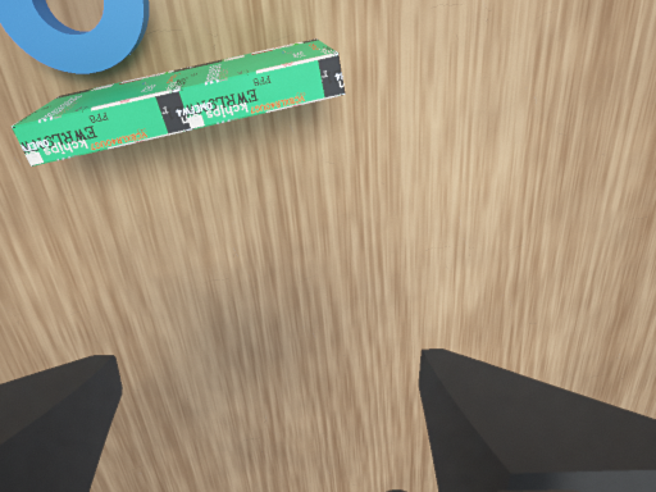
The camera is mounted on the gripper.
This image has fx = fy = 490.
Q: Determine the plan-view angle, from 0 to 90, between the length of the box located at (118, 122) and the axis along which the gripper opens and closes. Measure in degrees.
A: 10
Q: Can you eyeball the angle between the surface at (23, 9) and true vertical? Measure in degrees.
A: 90
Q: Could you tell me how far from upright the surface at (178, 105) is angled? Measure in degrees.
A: 90
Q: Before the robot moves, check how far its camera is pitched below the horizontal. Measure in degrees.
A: 61
